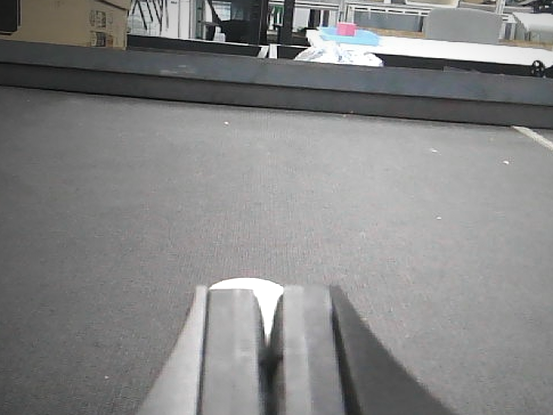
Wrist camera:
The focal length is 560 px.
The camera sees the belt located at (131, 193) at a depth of 58.8 cm.
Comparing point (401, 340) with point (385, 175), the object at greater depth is point (385, 175).
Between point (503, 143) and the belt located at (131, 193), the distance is 58.8 cm.
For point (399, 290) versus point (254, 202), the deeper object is point (254, 202).
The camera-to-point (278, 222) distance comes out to 55.3 cm.
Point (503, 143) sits 88.0 cm from the camera.
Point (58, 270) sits 43.7 cm from the camera.
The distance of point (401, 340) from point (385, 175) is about 34.2 cm.
